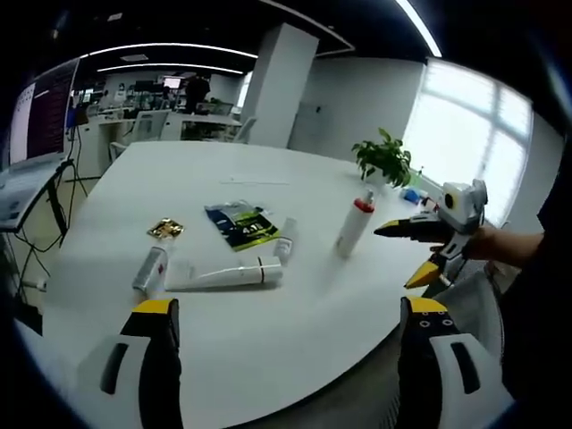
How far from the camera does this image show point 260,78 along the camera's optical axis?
2.441 m

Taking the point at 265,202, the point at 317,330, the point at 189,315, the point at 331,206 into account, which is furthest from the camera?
the point at 331,206

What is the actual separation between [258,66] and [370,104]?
1965 mm

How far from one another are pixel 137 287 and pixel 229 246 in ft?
0.632

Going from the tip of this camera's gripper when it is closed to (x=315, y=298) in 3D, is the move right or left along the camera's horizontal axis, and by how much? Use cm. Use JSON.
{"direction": "right", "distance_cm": 4.4}

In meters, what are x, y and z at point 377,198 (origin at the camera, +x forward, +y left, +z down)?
(0.898, -0.450, -0.077)

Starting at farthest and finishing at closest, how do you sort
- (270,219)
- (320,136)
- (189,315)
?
(320,136) → (270,219) → (189,315)

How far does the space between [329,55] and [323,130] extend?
71.39 inches

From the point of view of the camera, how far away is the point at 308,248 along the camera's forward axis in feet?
1.333

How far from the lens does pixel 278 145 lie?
10.362 ft

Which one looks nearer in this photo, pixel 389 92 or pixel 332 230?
pixel 332 230

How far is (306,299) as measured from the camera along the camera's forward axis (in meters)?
0.286

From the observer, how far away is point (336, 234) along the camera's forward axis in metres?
0.486

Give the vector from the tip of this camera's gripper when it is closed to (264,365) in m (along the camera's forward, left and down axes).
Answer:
(0.053, 0.028, 0.137)

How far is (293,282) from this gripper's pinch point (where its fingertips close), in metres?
0.200

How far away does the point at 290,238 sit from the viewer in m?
0.376

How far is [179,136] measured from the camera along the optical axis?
1937mm

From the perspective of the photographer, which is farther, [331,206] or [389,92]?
[389,92]

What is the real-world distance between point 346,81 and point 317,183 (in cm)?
308.0

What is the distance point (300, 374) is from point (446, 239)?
11.86 inches

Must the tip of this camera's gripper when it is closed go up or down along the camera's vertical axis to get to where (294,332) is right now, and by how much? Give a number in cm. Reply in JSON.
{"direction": "down", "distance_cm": 11.7}

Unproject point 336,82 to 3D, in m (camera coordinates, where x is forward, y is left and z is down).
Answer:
(2.875, -0.880, -2.477)

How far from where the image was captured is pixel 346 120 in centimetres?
282.9

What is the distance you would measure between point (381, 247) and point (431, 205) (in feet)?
2.883

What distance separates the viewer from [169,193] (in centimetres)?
43.5

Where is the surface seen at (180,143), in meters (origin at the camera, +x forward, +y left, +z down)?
(0.863, 0.604, -0.387)

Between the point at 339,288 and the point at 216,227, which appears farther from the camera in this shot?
the point at 216,227
